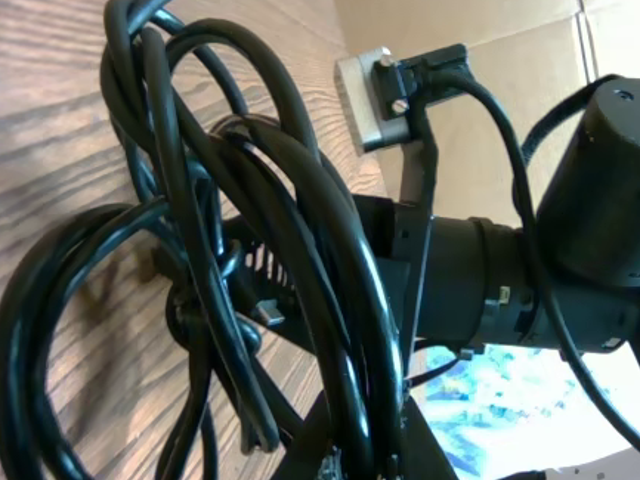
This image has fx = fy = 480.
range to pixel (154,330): 205 millimetres
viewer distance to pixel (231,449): 234 millimetres
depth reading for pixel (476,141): 918 millimetres
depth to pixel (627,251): 159 millimetres
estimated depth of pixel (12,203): 158 millimetres
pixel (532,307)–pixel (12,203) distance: 188 millimetres
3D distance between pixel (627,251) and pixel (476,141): 810 millimetres
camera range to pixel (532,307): 189 millimetres
